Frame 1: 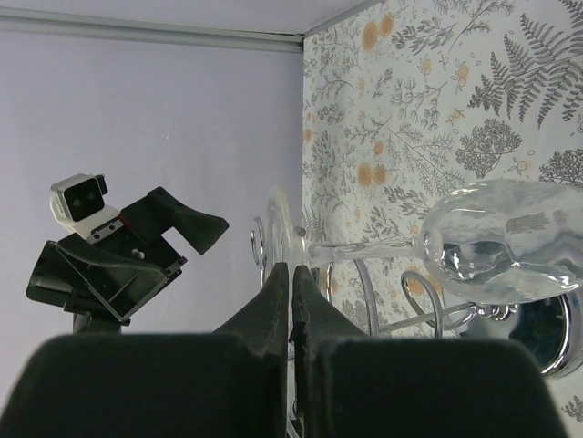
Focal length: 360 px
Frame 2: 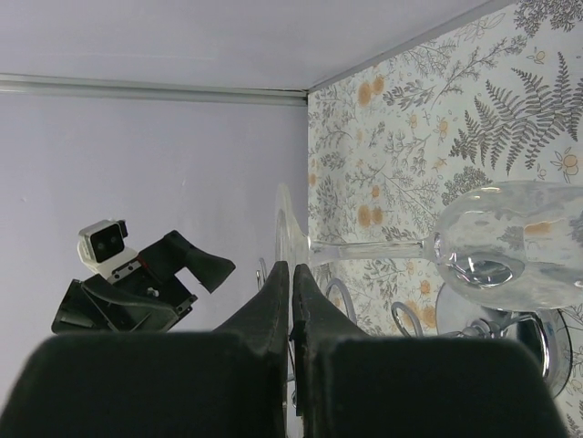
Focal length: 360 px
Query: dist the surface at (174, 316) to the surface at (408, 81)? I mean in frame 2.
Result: Around 417 mm
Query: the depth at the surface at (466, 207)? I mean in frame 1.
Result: Around 180 mm
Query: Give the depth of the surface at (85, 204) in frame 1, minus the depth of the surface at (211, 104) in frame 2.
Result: -401 mm
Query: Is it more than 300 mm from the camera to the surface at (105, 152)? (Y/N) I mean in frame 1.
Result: Y
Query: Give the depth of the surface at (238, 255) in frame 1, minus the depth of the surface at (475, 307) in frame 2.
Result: 482 mm
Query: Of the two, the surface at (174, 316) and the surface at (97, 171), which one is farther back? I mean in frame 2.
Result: The surface at (97, 171)
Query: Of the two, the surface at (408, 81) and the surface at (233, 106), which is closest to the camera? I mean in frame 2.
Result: The surface at (408, 81)
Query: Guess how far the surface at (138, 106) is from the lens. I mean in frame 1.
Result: Around 696 mm
